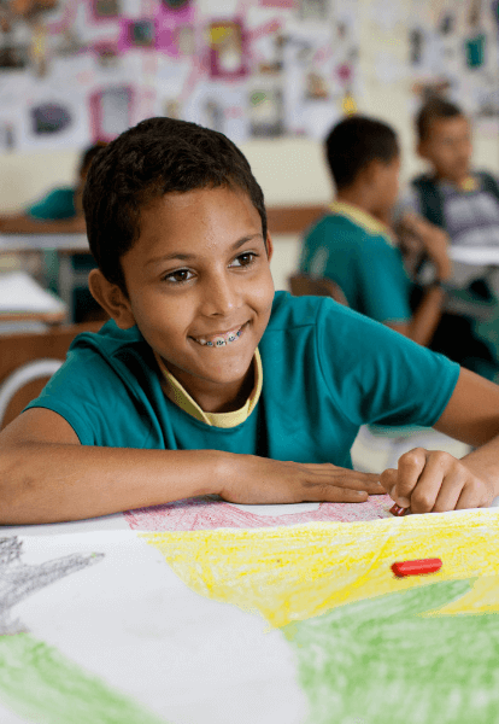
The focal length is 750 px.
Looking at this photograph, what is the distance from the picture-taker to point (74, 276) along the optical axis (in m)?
2.23

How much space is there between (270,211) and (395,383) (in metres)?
2.37

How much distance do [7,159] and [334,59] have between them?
4.82 ft

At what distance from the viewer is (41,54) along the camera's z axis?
9.43ft

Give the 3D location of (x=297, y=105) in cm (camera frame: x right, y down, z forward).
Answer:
(21, -112, 324)

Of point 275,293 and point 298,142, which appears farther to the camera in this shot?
point 298,142

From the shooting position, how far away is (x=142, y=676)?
37 cm

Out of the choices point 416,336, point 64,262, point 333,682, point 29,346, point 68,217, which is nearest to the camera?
point 333,682

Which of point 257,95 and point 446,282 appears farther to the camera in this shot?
point 257,95

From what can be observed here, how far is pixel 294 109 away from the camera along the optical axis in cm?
324

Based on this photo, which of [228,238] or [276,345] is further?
[276,345]

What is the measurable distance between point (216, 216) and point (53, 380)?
0.84 ft

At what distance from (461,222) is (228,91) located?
49.5 inches

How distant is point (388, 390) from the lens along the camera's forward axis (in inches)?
33.6

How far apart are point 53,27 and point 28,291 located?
165cm

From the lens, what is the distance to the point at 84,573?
1.66 feet

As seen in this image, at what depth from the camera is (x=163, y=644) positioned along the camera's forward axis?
402 millimetres

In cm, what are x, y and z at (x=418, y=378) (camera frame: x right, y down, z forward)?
(19, 2, 84)

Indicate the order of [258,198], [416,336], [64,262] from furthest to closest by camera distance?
[64,262] → [416,336] → [258,198]

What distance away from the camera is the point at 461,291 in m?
1.83

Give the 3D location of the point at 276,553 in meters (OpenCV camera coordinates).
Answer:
(0.02, 0.14, 0.54)

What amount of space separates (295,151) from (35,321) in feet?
6.23

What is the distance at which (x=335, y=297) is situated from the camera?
148cm
